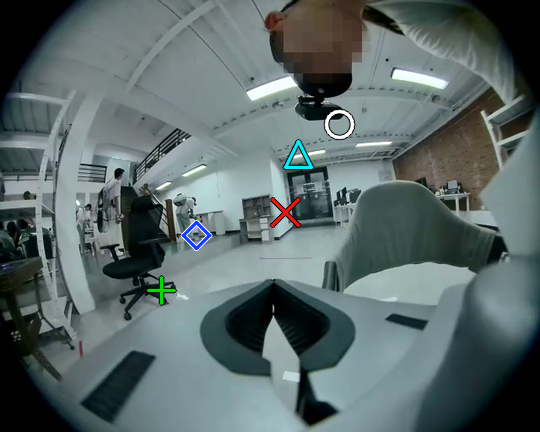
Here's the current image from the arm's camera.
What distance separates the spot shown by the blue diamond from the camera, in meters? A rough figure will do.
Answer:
4.2 metres
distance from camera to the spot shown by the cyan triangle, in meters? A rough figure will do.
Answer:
3.6 metres
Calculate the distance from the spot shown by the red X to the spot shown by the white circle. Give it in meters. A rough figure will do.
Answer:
3.2 metres
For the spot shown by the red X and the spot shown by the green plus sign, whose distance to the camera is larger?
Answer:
the spot shown by the red X
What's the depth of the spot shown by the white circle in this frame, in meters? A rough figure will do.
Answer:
2.7 metres
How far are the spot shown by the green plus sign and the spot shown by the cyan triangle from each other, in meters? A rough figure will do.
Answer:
4.3 metres
